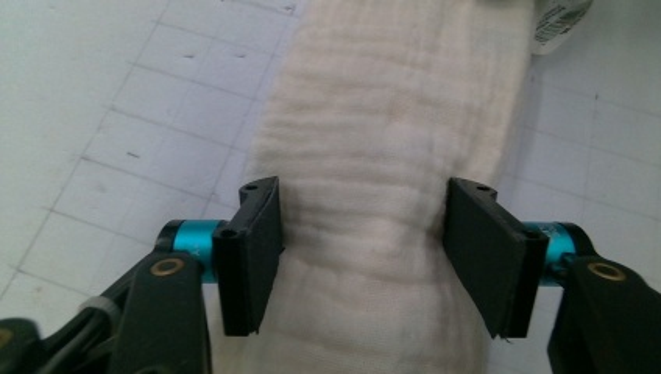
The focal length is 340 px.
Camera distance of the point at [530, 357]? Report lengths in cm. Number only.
10.0
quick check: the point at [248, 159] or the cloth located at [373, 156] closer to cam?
cloth located at [373, 156]
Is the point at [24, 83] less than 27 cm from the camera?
Yes.
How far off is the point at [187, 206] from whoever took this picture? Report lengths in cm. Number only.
11.2
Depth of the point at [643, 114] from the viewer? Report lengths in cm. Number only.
12.3
